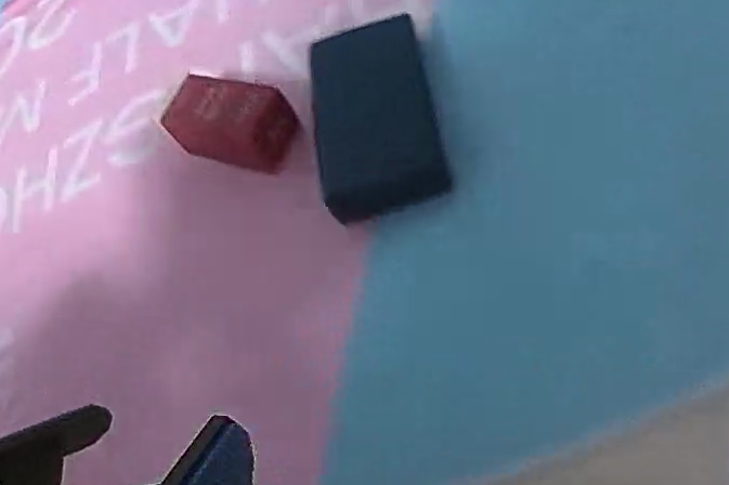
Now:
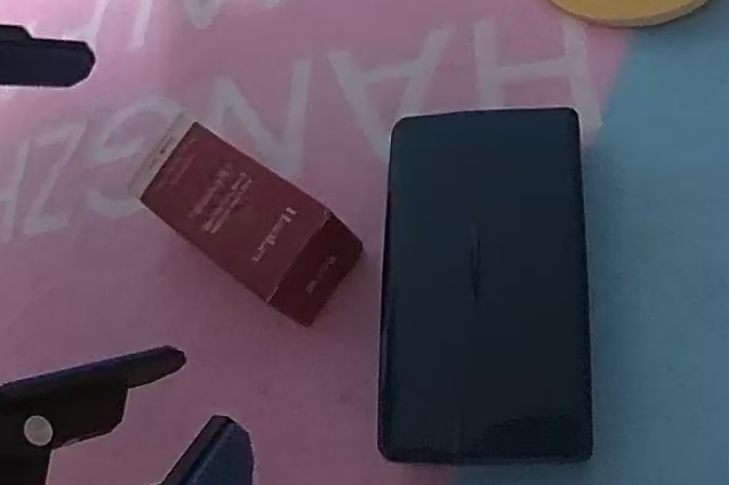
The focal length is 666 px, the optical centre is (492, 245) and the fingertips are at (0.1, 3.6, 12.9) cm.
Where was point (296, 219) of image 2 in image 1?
[257, 98]
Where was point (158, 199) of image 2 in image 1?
[170, 117]
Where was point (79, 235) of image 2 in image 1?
[107, 185]
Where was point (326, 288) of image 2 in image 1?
[282, 142]
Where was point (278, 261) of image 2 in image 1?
[250, 124]
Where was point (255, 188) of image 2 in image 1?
[230, 92]
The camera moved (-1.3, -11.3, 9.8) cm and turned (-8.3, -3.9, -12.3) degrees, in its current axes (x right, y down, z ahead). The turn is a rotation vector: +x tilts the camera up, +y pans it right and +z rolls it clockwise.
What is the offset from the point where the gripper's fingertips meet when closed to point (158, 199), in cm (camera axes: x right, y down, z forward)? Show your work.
In image 1: (170, 117)
Lens distortion: too large to triangulate
Depth by eye ≈ 17.4 cm
Right of the camera ≈ -9.6 cm
Down from the camera ≈ -1.3 cm
From the fingertips = (right, down, depth) - fingertips = (-9.6, -1.3, 17.4) - (0.1, 3.6, 12.9) = (-9.7, -4.9, 4.5) cm
Between the fingers? no
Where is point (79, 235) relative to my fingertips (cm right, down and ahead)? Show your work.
In image 1: (107, 185)
Lens distortion: too large to triangulate
Depth by eye ≈ 21.0 cm
Right of the camera ≈ -15.1 cm
Down from the camera ≈ -0.4 cm
From the fingertips = (right, down, depth) - fingertips = (-15.1, -0.4, 21.0) - (0.1, 3.6, 12.9) = (-15.2, -4.0, 8.1) cm
Between the fingers? no
